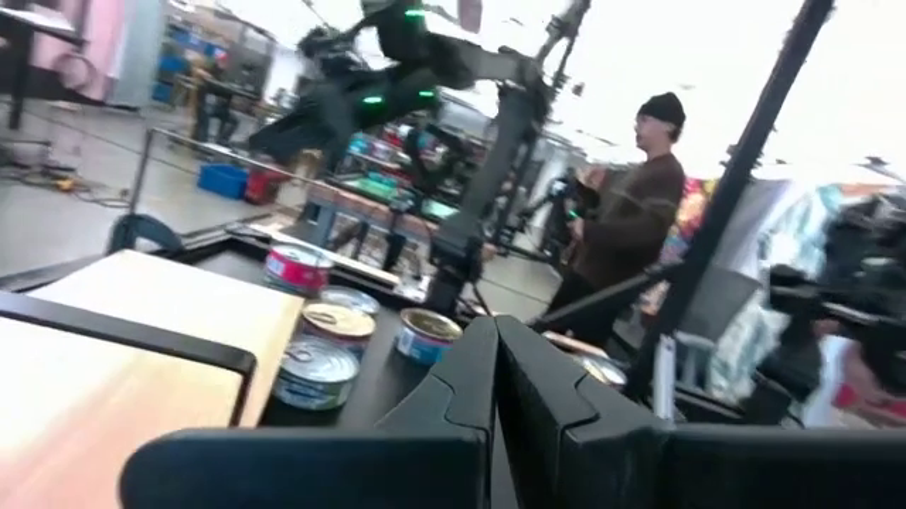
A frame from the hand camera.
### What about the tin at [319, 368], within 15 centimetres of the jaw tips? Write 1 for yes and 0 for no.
0

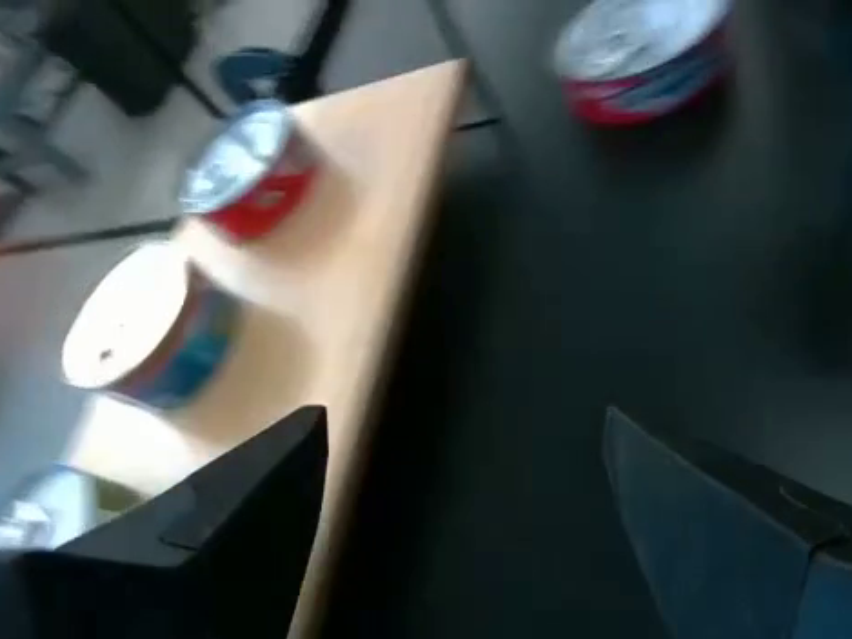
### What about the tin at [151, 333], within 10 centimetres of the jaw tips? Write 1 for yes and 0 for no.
0

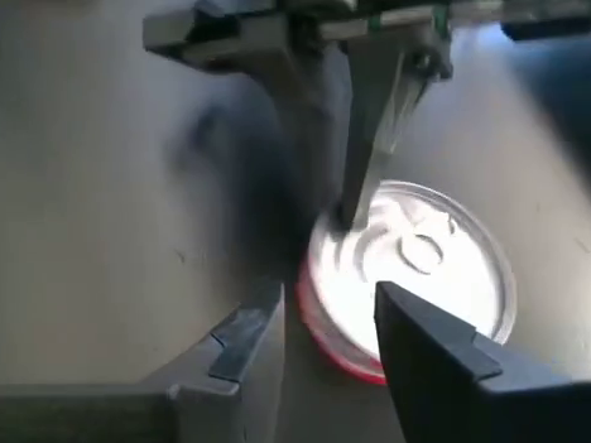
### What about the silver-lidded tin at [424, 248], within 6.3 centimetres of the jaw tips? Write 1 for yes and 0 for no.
0

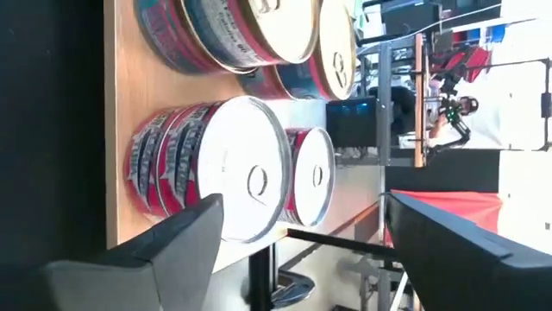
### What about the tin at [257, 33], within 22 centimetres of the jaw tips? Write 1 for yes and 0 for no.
1

